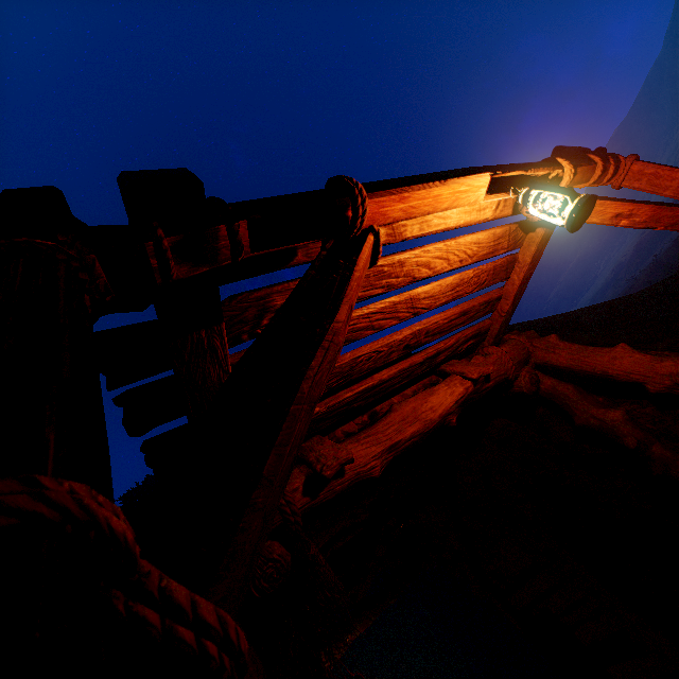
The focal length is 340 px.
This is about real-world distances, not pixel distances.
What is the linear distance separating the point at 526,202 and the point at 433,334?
5.34 feet

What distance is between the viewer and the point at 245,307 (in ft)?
6.52

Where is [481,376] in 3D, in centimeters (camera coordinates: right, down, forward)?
(162, 42, 389)

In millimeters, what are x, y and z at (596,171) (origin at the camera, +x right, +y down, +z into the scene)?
(2352, -1537, 3104)

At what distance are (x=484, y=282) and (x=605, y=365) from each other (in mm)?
1758

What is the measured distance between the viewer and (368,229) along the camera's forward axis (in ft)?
5.88

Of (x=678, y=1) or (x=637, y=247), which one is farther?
(x=678, y=1)

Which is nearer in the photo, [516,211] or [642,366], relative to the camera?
[516,211]

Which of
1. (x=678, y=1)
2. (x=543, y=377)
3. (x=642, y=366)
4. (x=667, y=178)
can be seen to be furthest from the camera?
(x=678, y=1)

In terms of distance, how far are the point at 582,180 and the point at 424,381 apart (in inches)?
101

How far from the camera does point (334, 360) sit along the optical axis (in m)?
1.17

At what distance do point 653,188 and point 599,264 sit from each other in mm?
93506

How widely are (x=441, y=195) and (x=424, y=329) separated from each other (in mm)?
1663

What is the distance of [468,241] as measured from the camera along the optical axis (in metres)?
3.10

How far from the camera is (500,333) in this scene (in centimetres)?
458

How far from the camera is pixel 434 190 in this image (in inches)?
76.2

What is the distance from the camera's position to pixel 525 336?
4.72 m

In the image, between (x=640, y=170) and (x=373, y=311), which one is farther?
(x=640, y=170)

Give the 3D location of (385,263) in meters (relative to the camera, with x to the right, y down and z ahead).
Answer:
(0.35, -0.57, 2.55)

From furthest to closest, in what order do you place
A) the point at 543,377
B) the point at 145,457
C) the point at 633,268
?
the point at 633,268 > the point at 543,377 > the point at 145,457

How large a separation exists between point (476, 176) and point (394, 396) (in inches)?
101

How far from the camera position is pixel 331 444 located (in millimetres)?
3080

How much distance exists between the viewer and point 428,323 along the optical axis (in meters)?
3.48
